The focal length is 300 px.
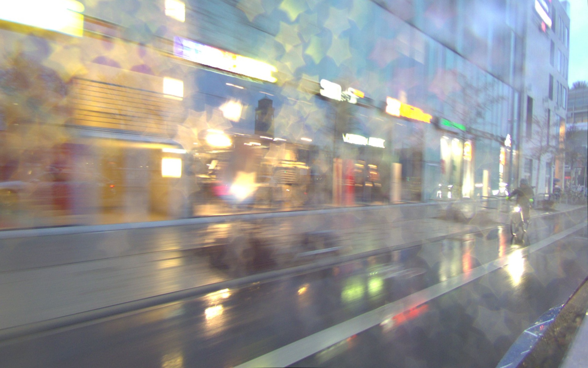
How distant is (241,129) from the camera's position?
31.5 ft

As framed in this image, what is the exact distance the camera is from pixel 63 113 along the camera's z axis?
22.4ft

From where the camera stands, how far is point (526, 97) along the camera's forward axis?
26834mm

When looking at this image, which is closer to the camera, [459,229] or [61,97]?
[61,97]

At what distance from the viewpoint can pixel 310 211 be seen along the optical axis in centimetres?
1153

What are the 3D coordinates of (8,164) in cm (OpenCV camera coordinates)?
(-582, -32, 628)

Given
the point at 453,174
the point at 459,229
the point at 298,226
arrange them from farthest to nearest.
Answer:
the point at 453,174 → the point at 459,229 → the point at 298,226

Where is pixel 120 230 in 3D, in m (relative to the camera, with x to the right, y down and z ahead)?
(-4.20, 1.18, 7.53)

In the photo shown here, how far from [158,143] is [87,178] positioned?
6.02 ft

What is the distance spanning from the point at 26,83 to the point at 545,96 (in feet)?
130

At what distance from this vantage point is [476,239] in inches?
330

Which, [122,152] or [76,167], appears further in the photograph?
[122,152]

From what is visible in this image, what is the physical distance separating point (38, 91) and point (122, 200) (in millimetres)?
2846

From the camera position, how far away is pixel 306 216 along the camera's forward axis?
10.9 metres

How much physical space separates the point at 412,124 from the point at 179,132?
39.9 ft

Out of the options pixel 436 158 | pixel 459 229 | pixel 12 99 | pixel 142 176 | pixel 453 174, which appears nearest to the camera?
pixel 12 99

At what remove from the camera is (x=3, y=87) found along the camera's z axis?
636 cm

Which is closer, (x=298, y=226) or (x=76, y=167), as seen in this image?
(x=76, y=167)

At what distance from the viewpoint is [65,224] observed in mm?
6859

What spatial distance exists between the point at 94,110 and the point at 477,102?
1367cm

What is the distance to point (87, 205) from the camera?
23.6 ft

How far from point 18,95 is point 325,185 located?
26.2 meters

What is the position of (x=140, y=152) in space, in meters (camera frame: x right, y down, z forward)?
(-3.87, -0.69, 7.89)
